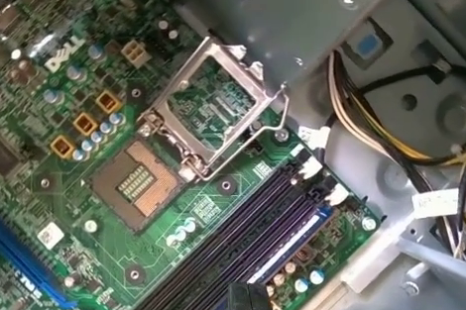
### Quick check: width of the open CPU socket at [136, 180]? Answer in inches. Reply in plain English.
The open CPU socket at [136, 180] has a width of 1.6 in.

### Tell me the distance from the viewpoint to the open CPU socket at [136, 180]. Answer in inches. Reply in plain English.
The open CPU socket at [136, 180] sits 9.0 in from the camera.

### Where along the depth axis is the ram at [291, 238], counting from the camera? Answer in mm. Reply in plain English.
The range from the camera to the ram at [291, 238] is 213 mm.

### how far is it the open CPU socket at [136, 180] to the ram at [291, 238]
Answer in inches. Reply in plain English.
Between the open CPU socket at [136, 180] and the ram at [291, 238], the distance is 3.7 in.

